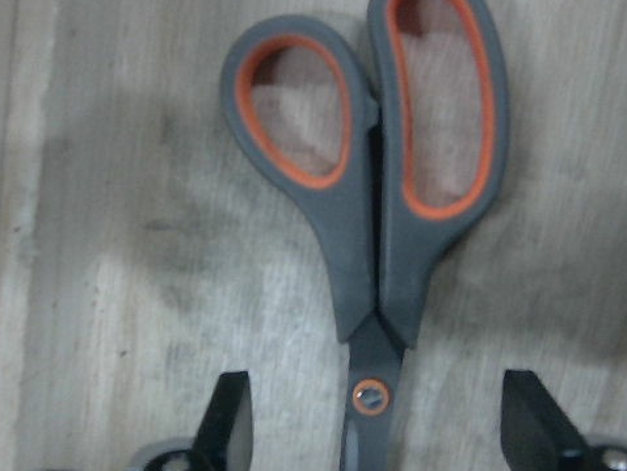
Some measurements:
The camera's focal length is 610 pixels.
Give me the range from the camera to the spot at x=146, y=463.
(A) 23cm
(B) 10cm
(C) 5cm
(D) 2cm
B
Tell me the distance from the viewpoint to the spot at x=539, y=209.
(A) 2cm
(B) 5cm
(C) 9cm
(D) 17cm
D
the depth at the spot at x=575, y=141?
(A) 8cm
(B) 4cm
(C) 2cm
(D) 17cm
D
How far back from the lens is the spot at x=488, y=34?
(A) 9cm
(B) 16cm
B
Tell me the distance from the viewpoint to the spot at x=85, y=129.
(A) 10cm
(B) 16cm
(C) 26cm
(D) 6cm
B
